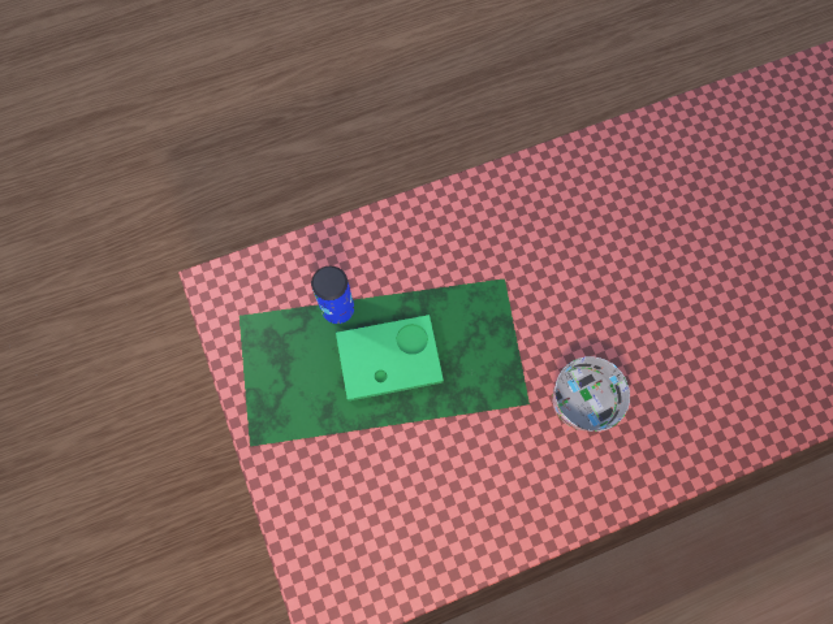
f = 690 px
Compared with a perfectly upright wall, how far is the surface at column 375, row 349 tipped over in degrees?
about 90 deg

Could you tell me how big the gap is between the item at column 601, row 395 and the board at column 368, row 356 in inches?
about 7 inches

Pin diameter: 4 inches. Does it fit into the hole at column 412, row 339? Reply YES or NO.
NO

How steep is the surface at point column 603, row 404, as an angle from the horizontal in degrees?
about 0 deg

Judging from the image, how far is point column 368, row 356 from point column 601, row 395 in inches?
about 15 inches

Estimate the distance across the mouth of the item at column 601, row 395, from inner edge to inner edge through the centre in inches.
about 4 inches

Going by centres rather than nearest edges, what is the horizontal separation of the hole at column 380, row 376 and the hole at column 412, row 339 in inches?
about 3 inches

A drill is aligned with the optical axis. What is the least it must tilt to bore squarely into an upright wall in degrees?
about 74 deg

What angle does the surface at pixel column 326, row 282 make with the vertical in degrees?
about 90 deg

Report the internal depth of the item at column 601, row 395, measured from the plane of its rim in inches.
about 2 inches

